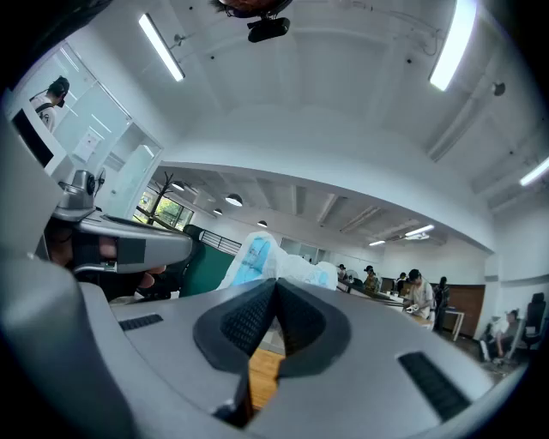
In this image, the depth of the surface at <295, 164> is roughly 1.66 metres.
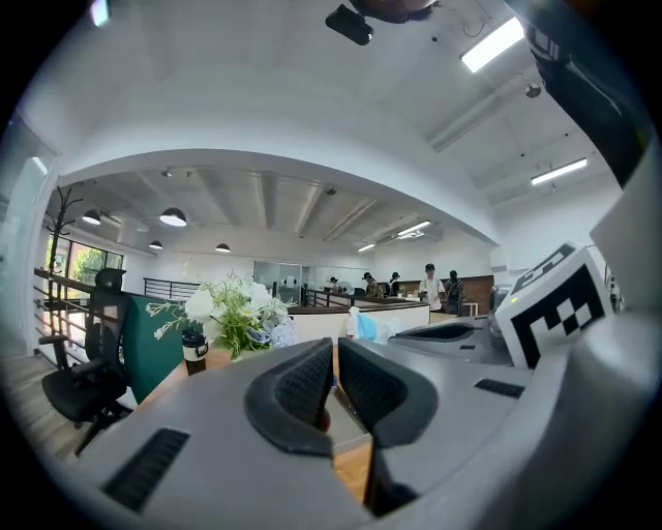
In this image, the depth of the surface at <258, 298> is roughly 0.23 metres.
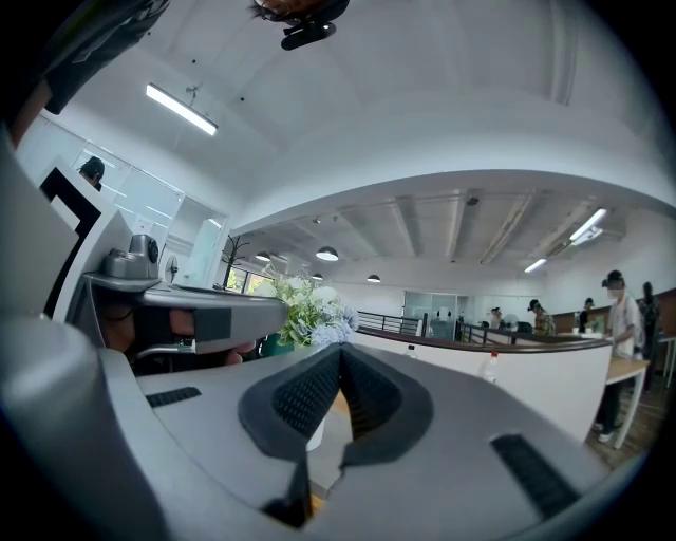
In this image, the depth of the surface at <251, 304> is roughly 0.10 metres.
